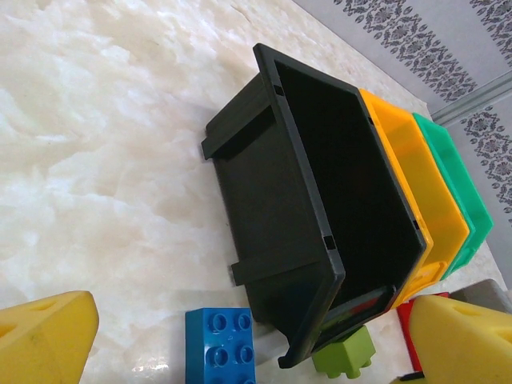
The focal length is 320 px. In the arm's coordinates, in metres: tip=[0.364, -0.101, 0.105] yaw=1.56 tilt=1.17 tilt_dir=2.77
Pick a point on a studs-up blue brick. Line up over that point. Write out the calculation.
Studs-up blue brick: pixel (219, 352)
Going straight down, the gripper lands at: (132, 342)
Gap right in the image ~ 0.037 m
Gap up in the image ~ -0.004 m
Image right, in the arm's axes = (cos(yaw), sin(yaw)) = (cos(1.56), sin(1.56)) = (0.011, 1.000)
Image up, in the arm's axes = (-sin(yaw), cos(yaw)) = (-1.000, 0.011)
Move = gap right * image right + gap up * image up = 0.037 * (0.011, 1.000) + (-0.004) * (-1.000, 0.011) = (0.004, 0.037) m
Goal = tip + move = (0.364, -0.101) + (0.004, 0.037) = (0.368, -0.064) m
Length of the move = sqrt(0.004**2 + 0.037**2) = 0.037 m
Already lined up (within 0.02 m)? 0.037 >= 0.02, so no
